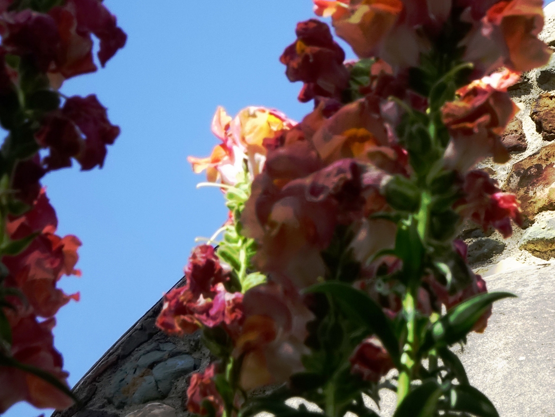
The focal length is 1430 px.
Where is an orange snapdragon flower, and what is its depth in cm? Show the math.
Position in the image: (239, 143)
Edges: (205, 175), (275, 109)
Size in pixels = √((275 − 205)² + (175 − 109)²) = 96 px
Physical size ≈ 3.9 cm
Distance from the camera = focal length × physical size ÷ size in pixels = 1430 × 3.9 ÷ 96 = 58.1 cm
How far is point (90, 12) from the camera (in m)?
0.49
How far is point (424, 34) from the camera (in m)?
0.50
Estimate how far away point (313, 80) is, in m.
0.51
